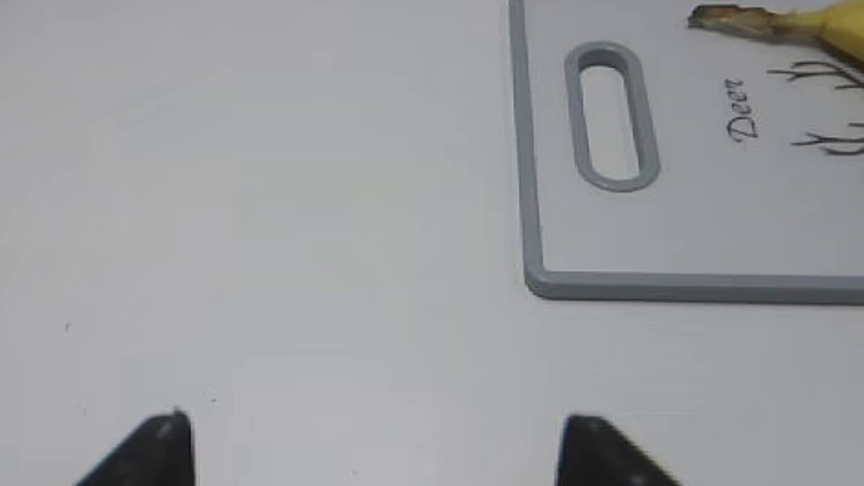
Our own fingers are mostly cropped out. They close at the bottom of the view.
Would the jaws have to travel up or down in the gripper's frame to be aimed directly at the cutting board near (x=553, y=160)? down
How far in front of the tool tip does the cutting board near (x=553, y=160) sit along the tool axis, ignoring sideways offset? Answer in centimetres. approximately 34.9 centimetres
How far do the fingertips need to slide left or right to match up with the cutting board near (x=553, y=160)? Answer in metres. 0.098 metres right
